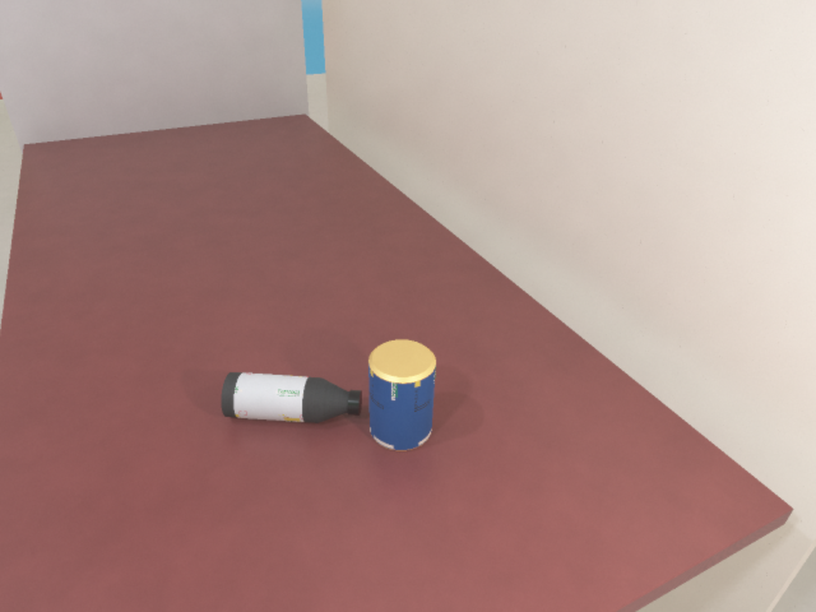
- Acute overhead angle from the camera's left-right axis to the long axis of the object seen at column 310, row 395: 4 degrees
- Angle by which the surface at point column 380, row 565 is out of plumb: 90 degrees
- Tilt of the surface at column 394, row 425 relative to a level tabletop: 90 degrees
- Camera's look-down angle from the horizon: 34 degrees
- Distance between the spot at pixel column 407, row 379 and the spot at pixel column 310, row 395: 131 millimeters
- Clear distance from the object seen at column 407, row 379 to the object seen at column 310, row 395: 13 millimeters
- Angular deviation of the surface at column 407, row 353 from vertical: 90 degrees
